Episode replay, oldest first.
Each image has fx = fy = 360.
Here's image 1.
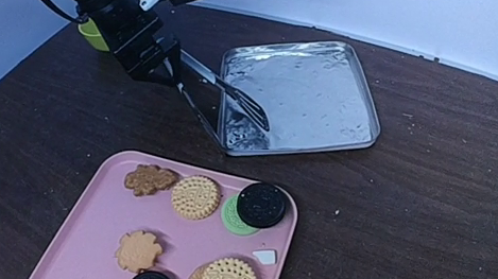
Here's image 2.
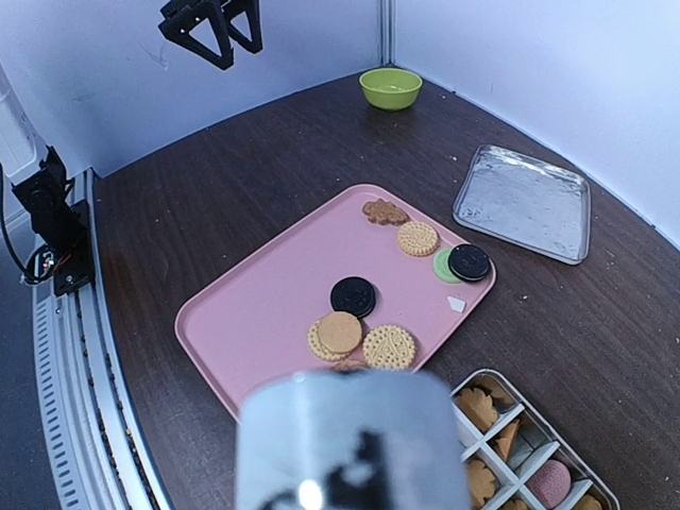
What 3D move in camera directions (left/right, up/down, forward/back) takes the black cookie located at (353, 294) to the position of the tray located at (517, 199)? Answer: right 23.1 cm, then up 11.6 cm, then forward 9.4 cm
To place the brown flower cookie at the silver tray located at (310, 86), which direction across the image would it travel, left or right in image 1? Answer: right
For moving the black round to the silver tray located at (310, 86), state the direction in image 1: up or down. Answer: up
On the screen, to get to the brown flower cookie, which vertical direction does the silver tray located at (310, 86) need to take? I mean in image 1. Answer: down
